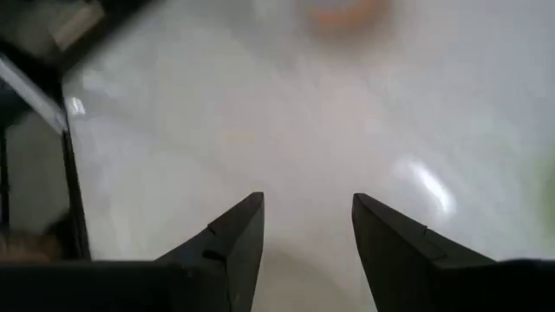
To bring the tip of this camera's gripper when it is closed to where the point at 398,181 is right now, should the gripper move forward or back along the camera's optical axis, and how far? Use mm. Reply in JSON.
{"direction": "forward", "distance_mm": 171}

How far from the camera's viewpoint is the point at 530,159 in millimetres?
248

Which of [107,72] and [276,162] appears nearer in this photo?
[276,162]

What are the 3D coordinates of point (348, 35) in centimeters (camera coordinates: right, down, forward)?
(9.5, -16.3, 37.6)

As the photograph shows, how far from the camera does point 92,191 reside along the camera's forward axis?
43.9 cm

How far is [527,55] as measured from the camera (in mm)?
287

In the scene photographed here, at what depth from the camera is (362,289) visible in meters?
0.257

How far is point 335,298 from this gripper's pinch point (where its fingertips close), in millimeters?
195

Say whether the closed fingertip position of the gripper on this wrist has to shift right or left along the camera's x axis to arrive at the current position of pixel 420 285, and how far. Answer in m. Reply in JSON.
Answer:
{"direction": "right", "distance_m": 0.021}

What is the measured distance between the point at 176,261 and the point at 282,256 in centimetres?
25.4

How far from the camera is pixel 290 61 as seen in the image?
1.298ft

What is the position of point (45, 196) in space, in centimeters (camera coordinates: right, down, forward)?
(-38.8, 6.5, 46.5)

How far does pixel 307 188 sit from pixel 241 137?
11.8cm

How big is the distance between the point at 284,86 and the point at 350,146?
0.428 feet

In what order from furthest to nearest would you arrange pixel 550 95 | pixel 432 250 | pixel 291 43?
pixel 291 43, pixel 550 95, pixel 432 250

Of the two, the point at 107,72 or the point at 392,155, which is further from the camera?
the point at 107,72

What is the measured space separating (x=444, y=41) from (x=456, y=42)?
13 mm

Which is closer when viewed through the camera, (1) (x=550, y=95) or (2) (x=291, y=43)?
(1) (x=550, y=95)

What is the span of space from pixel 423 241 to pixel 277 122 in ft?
1.003

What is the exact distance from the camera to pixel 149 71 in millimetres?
506

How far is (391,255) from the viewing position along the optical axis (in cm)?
7.5

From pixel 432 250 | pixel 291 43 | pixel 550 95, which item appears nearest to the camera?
pixel 432 250

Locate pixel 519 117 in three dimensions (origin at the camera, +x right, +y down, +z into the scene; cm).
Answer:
(23.1, -3.8, 26.5)

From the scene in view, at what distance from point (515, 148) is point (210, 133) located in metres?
0.344

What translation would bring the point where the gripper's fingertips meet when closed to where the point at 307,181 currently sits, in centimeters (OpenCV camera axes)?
(2.4, 0.9, 20.8)

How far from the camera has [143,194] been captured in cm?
39.7

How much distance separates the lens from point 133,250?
365 millimetres
